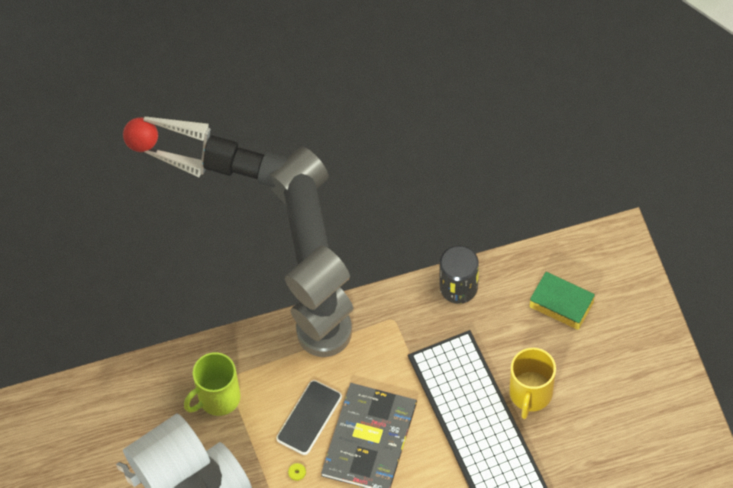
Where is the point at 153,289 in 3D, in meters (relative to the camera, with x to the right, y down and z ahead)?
(-0.487, 0.104, 5.155)

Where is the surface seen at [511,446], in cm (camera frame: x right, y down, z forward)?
(27.0, 37.6, 417.4)

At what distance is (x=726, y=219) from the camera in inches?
204.47

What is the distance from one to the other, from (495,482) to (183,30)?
1777 millimetres

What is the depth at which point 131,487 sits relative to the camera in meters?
4.175

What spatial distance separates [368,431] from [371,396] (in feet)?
0.229

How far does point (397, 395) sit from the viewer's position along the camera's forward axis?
422.6 centimetres

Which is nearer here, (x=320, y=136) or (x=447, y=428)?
(x=447, y=428)

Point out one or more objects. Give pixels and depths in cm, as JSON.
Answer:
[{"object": "keyboard", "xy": [475, 415], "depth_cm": 420.4}, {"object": "gear", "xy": [298, 475], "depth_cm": 416.7}]

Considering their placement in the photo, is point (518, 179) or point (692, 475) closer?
point (692, 475)

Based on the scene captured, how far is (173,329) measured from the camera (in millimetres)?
5108

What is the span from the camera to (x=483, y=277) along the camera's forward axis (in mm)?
4351

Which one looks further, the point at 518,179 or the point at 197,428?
the point at 518,179

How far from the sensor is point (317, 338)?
13.793 ft

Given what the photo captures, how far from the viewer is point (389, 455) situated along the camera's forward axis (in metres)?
4.171

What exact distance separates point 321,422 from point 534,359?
1.358ft

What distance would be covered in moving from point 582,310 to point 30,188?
158.8 cm

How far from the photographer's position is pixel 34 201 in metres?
5.269
